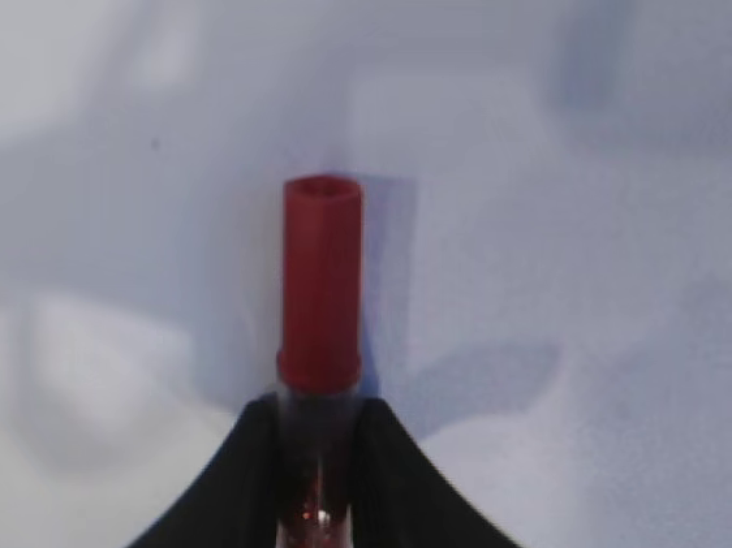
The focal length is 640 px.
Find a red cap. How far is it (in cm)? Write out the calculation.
Pixel: (319, 361)
Endpoints: (318, 393), (321, 176)
Span in pixels = √((321 − 318)² + (393 − 176)²) = 217 px
Actual span ≈ 3.5 cm
Depth = focal length × actual span / span in pixels = 640 × 3.5 / 217 = 10.3 cm
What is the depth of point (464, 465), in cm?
12.8
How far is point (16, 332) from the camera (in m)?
0.118
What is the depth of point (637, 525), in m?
0.133
